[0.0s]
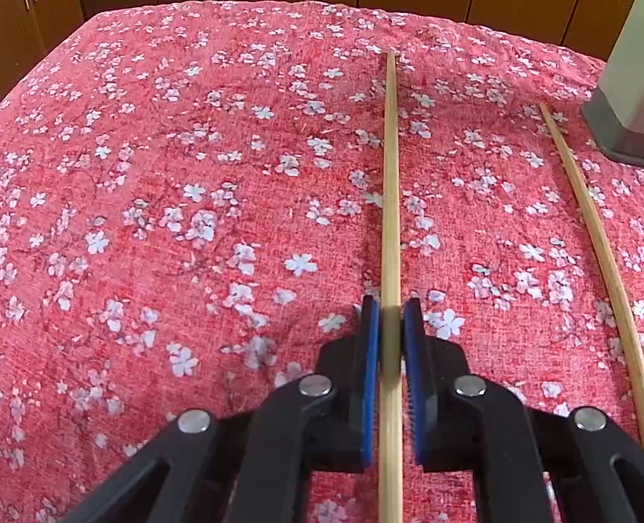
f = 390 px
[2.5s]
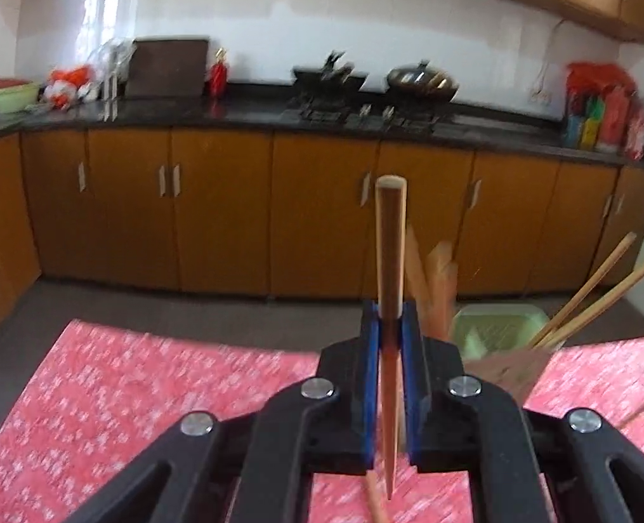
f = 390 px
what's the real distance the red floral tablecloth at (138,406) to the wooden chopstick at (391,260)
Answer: approx. 0.402 m
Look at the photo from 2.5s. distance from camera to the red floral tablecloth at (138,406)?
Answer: approx. 0.385 m
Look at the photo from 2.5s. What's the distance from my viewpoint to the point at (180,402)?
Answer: approx. 0.402 m
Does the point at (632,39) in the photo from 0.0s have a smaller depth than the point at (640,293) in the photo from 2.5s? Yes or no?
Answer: yes
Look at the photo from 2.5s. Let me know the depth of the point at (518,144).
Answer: approx. 1.392 m
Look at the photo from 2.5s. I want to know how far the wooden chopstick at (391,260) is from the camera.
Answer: approx. 0.099 m
